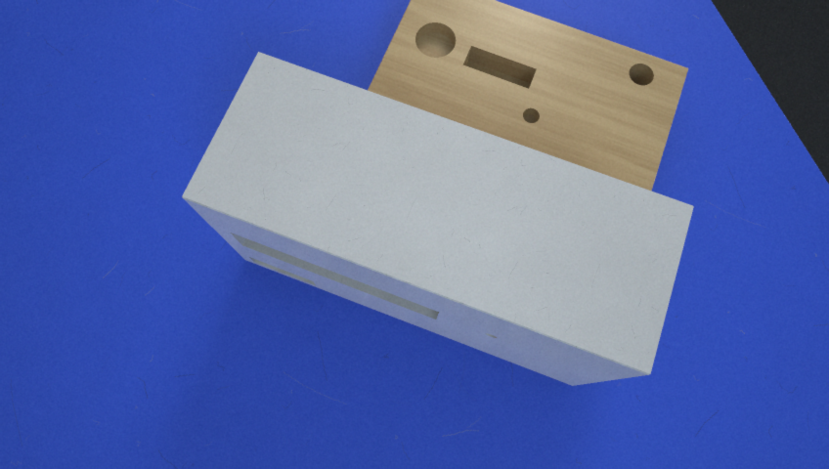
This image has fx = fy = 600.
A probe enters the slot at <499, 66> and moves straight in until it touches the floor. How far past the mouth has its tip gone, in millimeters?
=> 15 millimeters.
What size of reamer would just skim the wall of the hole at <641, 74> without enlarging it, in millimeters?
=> 14 millimeters.
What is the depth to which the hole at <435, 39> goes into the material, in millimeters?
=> 10 millimeters.
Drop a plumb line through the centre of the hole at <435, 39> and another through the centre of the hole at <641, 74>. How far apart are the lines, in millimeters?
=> 118 millimeters.
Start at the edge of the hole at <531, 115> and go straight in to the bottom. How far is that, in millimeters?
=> 7 millimeters.
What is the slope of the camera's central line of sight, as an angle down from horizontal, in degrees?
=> 73 deg.
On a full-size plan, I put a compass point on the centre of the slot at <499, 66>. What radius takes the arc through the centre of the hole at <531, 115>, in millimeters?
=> 34 millimeters.
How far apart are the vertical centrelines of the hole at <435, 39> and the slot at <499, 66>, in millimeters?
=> 40 millimeters.
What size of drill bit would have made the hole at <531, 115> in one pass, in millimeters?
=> 9 millimeters.
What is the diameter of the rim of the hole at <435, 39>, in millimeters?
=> 23 millimeters.
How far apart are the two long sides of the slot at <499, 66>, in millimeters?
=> 14 millimeters.
